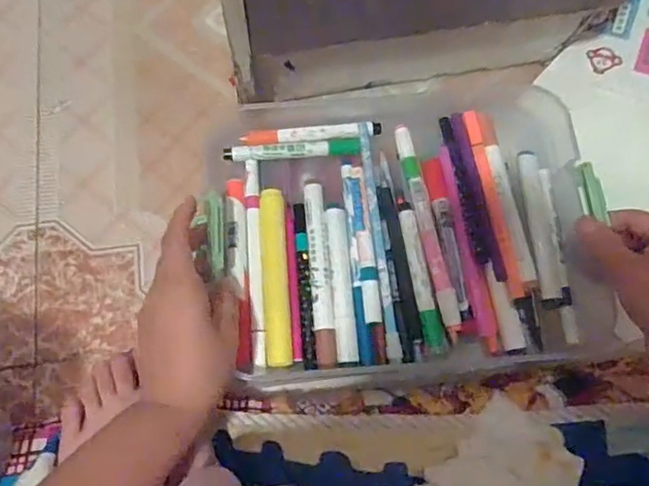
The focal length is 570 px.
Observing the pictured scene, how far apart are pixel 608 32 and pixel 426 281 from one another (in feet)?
1.053

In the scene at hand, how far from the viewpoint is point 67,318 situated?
0.475 meters

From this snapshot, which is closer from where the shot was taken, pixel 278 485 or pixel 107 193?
pixel 278 485

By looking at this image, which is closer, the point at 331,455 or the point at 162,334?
the point at 162,334

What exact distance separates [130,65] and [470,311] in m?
0.395

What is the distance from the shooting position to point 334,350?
0.419 metres

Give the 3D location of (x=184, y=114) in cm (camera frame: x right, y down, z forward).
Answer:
(-13.2, -12.1, 54.2)

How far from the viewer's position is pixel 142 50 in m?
0.563

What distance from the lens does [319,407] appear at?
1.368ft

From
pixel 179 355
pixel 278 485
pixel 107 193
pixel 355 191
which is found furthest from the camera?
pixel 107 193

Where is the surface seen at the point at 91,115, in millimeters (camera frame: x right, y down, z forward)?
(-219, -119, 539)

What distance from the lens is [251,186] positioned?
0.462 meters

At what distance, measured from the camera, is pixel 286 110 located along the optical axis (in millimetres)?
522

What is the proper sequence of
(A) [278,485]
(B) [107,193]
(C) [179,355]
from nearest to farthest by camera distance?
(C) [179,355] → (A) [278,485] → (B) [107,193]

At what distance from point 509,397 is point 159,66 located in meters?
0.433

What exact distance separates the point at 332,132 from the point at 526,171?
0.521 ft

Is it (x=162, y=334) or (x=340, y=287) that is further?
(x=340, y=287)

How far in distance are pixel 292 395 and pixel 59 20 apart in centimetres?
42.9

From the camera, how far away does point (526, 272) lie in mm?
425

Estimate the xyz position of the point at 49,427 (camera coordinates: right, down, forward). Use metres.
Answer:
(-0.201, 0.135, 0.419)

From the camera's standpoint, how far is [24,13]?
1.854 ft

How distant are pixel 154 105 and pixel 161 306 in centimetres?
26.3

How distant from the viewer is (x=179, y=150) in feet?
1.740
